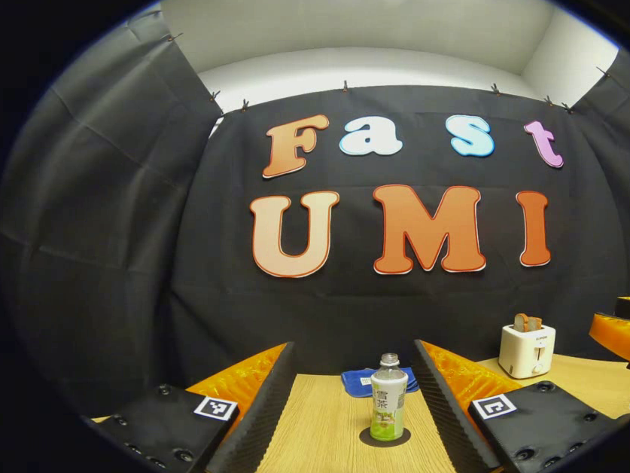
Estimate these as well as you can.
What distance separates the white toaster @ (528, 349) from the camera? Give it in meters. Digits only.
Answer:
0.365
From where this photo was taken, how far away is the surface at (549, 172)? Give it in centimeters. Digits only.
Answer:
58.9
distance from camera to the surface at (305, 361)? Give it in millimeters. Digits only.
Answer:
668
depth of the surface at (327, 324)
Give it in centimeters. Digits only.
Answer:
67.3
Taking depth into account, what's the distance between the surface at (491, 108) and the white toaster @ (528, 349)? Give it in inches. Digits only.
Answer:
47.0
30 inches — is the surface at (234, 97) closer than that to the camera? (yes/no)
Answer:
No.
